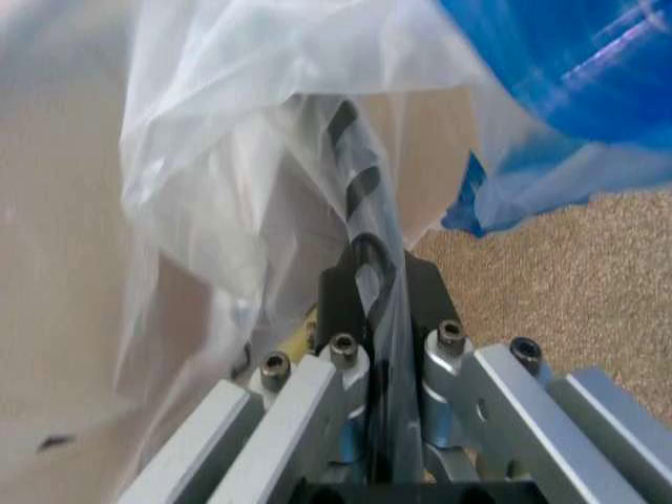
i need the depth for pixel [527, 299]
No need to be exact.
=> roughly 11 in
i need the depth for pixel [599, 270]
No need to be exact.
=> roughly 11 in
i need the depth for pixel [476, 309]
No need to be exact.
=> roughly 12 in
i need the depth for pixel [501, 244]
No need to be exact.
=> roughly 12 in
i need the depth for pixel [601, 312]
No need to be exact.
=> roughly 10 in
i need the depth for pixel [624, 317]
No need to be exact.
=> roughly 10 in
What's the range from the camera to pixel [615, 339]? No need to be exact.
=> roughly 10 in
